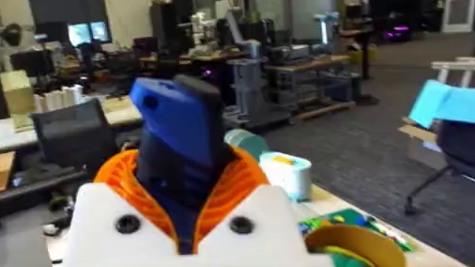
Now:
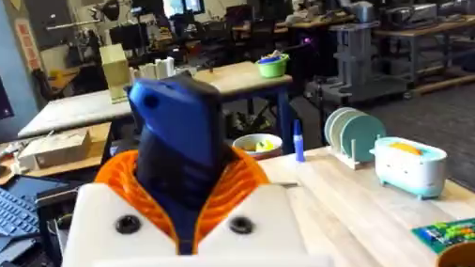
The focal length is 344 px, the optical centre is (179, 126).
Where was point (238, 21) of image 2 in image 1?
[145, 52]
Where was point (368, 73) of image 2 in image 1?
[260, 102]
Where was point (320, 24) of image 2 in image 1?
[219, 58]
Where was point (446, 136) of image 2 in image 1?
[322, 155]
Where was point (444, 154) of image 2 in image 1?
[309, 163]
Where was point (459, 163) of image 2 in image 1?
[334, 177]
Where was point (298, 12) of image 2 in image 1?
[200, 46]
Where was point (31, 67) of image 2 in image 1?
out of view
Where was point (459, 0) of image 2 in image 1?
[325, 43]
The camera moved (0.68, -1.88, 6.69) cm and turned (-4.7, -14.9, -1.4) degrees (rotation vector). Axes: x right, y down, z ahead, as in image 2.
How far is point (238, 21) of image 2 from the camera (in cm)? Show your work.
In image 1: (145, 52)
Lens distortion: small
Without the rotation = (145, 52) rotated by (4.7, 14.9, 1.4) degrees = (238, 21)
Shift in x = 238 − 238 = 0 px, too small to triangulate
Depth ≈ 500.3 cm
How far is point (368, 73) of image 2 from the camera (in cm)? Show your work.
In image 1: (260, 102)
Lens distortion: small
Without the rotation = (260, 102) rotated by (4.7, 14.9, 1.4) degrees = (365, 73)
Shift in x = 365 − 368 = -3 px, too small to triangulate
Depth ≈ 374.5 cm
